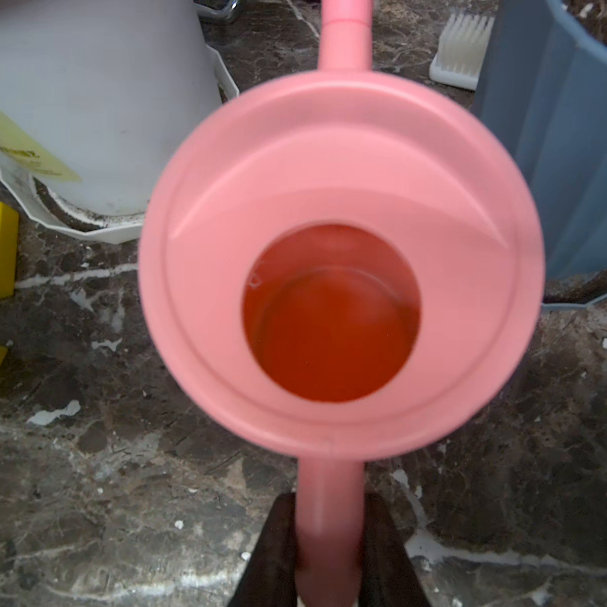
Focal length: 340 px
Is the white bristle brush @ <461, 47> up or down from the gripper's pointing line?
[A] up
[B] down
A
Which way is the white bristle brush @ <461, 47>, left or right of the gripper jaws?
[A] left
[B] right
B
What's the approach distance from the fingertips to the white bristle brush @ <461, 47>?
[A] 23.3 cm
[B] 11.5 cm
A
